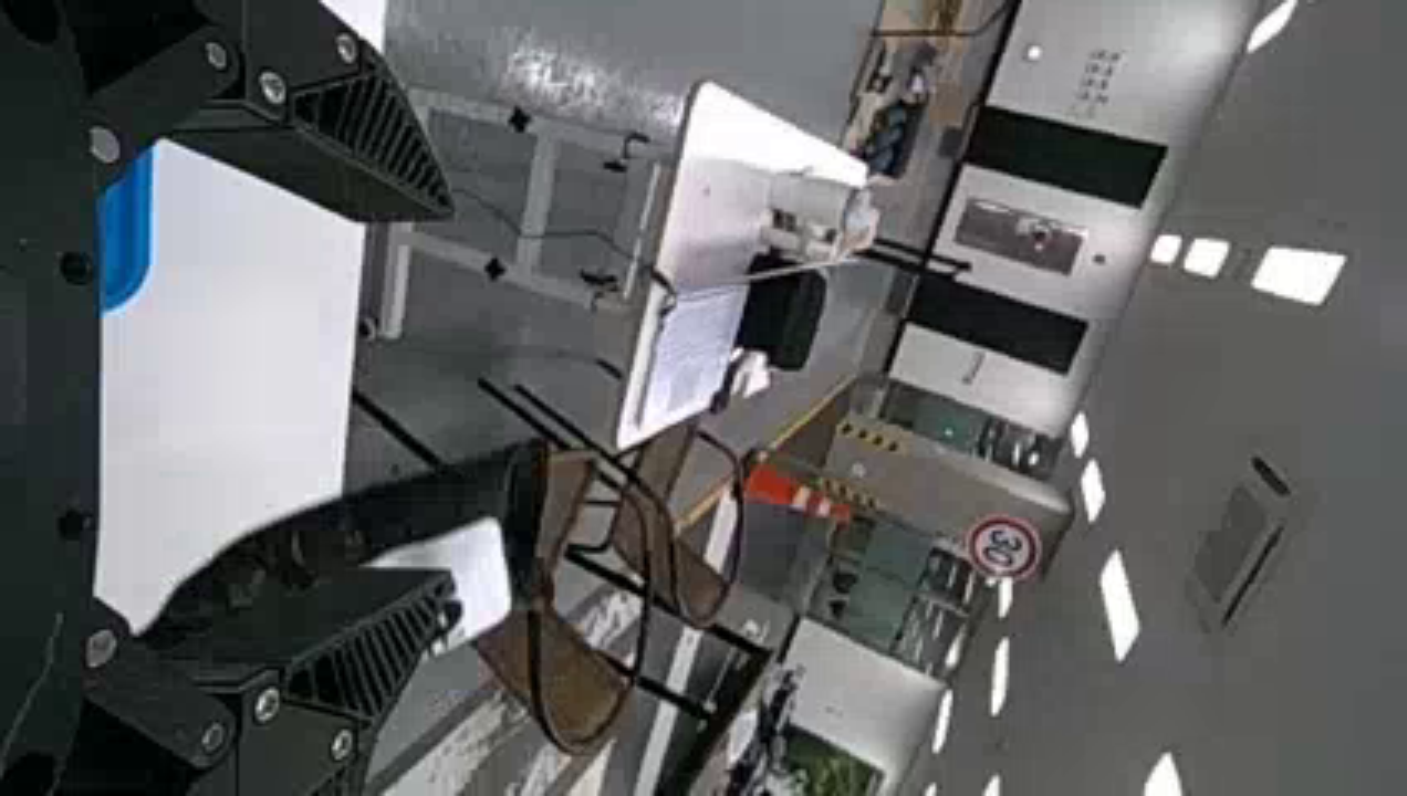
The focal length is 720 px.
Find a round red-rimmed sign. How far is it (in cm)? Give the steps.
Position in the image: (1003, 538)
Endpoints: (967, 548), (1040, 548)
Size in the image = 1040 - 967 = 73 px
Physical size ~ 44.5 cm
Distance = focal length * physical size / size in the image = 720 * 44.5 / 73 = 438.9 cm
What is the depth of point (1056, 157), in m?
8.459
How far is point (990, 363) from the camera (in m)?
9.112
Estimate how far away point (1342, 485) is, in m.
2.950
